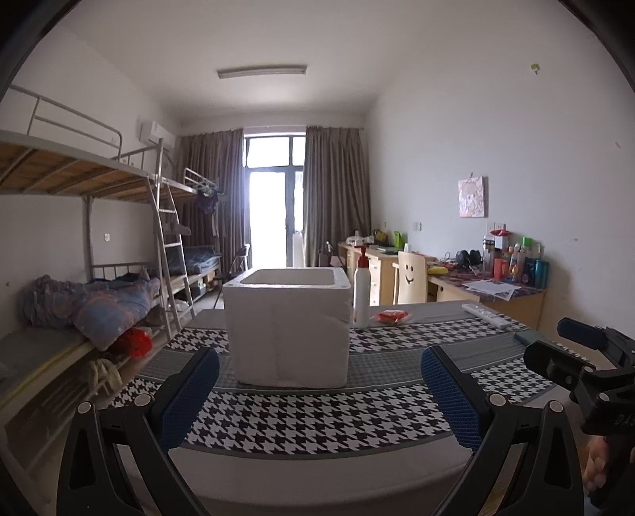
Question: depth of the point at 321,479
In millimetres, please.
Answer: 187 millimetres

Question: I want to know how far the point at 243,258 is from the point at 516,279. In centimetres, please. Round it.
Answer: 317 centimetres

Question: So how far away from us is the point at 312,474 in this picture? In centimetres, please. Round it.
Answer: 19 centimetres

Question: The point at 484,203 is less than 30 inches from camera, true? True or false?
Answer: False

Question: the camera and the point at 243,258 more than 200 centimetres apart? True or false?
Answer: True

